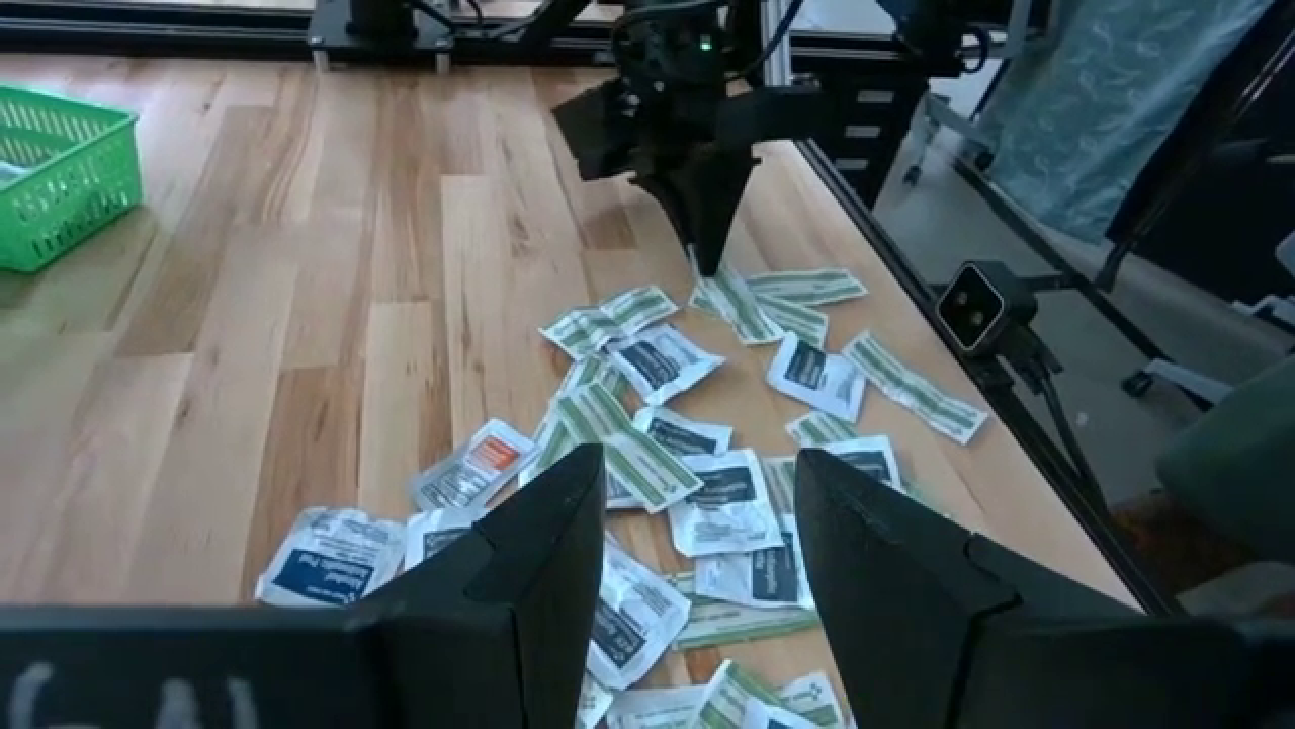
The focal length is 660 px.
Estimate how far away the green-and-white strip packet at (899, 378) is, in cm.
37.9
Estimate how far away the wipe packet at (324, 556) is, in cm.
27.5
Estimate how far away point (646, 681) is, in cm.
26.0
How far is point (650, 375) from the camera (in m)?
0.375
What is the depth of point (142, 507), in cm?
28.6
